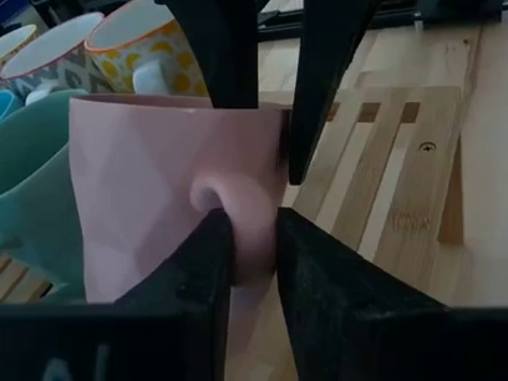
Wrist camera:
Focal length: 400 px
**Could you tell me how far to the left or right the pink mug @ x=156, y=193 is from the fingers in centimetres?**
3.0 centimetres to the left

**Distance the end effector must still advance to draw even with the pink mug @ x=156, y=193 in centimetres?**
1.6 centimetres

**How much up-down offset separates the pink mug @ x=156, y=193 from the TCP's approach line in the tool frame in centimetres?**
0.4 centimetres up

